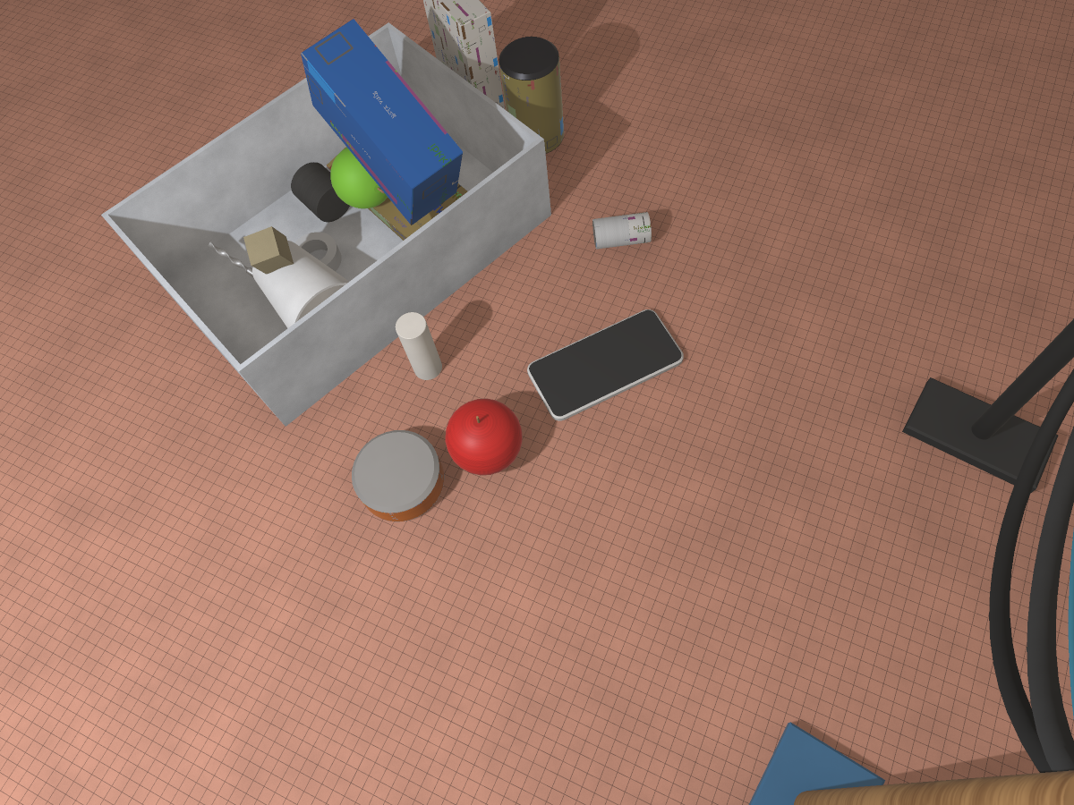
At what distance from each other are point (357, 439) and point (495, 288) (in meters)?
0.225

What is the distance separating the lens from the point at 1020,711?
13.93 inches

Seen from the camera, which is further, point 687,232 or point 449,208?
point 687,232

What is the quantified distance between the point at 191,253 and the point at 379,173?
0.276 m

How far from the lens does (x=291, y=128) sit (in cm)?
92.6

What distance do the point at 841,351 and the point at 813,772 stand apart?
15.85 inches

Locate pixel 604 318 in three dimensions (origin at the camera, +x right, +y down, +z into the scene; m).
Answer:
(0.072, -0.090, 0.874)

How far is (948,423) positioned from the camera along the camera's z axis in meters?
0.775

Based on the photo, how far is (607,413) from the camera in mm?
824

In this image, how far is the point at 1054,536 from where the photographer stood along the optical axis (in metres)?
0.433

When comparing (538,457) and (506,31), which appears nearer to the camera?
(538,457)

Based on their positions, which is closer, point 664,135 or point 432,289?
point 432,289

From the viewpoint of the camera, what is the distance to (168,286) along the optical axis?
78.8cm

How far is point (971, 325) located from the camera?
83.7cm

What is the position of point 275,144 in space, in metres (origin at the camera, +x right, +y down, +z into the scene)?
(-0.297, -0.293, 0.925)

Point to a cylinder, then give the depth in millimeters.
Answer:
[419,345], 796 millimeters

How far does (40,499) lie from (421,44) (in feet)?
2.365

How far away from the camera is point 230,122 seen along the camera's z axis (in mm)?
1048
